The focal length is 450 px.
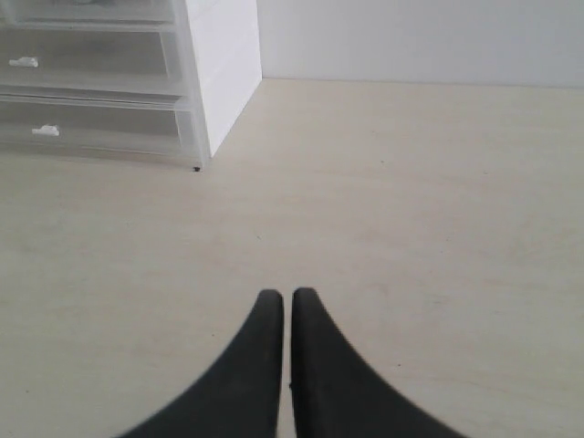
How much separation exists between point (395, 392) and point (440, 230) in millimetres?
350

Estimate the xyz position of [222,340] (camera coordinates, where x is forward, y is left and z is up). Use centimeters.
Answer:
(31.8, 4.8, -9.9)

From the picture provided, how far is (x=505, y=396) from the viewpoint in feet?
0.909

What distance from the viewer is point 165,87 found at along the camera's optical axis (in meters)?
0.463

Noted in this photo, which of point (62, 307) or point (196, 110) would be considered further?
point (196, 110)

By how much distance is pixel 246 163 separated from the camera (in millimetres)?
507

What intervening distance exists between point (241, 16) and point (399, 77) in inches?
9.73

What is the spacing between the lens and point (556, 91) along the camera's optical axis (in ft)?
2.047

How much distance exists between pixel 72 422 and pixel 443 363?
0.235 m

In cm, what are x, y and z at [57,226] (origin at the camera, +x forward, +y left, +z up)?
(42.9, 22.1, -2.5)

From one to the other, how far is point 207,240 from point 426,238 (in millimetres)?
194

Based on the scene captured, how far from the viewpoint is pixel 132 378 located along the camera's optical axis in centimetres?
29.8

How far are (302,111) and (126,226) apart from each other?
28.8 centimetres

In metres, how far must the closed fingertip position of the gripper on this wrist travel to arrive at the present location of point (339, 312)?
0.222

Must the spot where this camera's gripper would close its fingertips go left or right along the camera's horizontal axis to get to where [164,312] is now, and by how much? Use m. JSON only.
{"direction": "left", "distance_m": 0.094}

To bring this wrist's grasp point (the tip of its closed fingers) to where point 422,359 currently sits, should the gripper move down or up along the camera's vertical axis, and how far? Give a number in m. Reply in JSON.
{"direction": "down", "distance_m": 0.073}

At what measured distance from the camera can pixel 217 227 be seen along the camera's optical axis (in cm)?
41.8

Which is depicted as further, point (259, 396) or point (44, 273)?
point (44, 273)

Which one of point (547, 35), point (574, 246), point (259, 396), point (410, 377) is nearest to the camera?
point (259, 396)

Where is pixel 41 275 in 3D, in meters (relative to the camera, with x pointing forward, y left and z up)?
(0.378, 0.208, -0.062)

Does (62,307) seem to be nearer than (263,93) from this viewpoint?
Yes

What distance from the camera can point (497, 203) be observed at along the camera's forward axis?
429 mm

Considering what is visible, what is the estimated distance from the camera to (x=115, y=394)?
0.950ft

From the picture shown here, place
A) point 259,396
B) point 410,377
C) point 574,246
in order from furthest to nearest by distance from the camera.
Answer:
point 574,246 > point 410,377 > point 259,396

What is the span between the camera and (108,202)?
45.8 cm

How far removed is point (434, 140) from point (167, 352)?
0.378 m

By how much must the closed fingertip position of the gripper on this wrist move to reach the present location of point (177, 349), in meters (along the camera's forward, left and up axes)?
(0.194, 0.078, -0.071)
